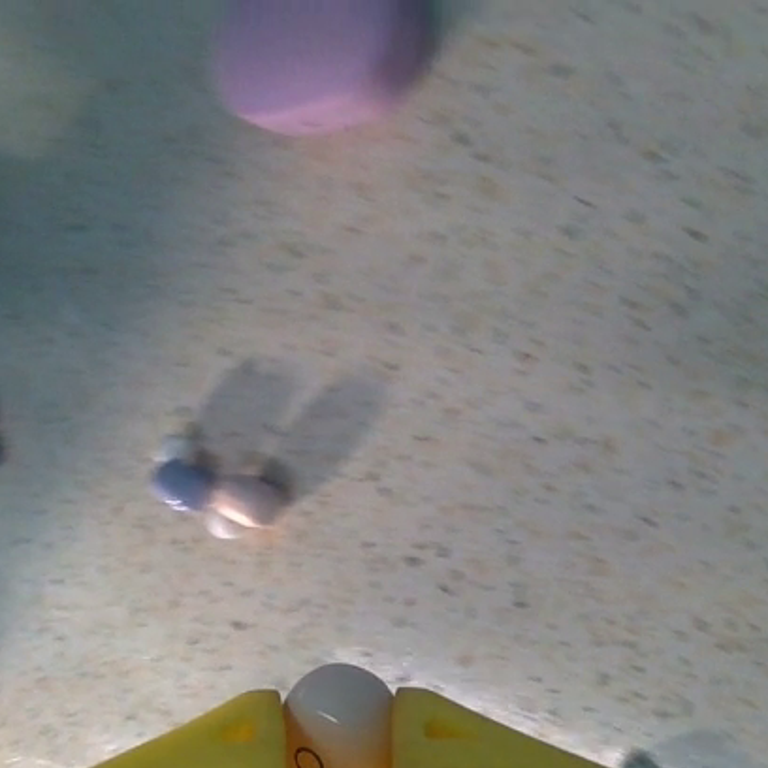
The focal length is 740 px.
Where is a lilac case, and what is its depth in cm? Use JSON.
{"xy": [304, 66], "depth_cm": 18.8}
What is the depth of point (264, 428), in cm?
23.4
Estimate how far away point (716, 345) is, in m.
0.161
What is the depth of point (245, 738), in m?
0.079
